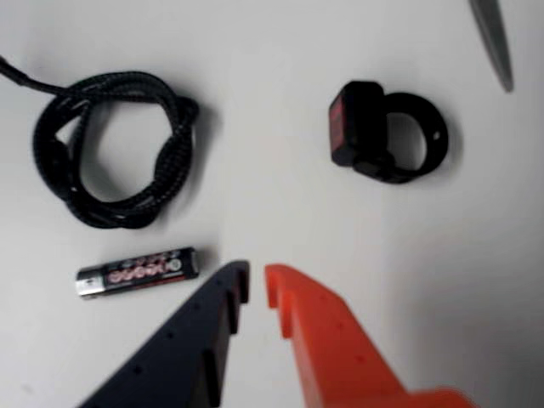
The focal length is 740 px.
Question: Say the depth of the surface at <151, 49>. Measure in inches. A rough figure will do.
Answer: About 12 in.

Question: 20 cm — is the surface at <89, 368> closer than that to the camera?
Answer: No.

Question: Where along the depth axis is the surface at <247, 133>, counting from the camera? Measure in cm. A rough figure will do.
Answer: About 30 cm.

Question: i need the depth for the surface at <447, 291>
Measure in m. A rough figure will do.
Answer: About 0.29 m.

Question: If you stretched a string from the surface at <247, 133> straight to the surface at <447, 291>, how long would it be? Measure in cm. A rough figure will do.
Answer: About 10 cm.

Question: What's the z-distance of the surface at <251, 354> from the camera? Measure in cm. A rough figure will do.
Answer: About 28 cm.

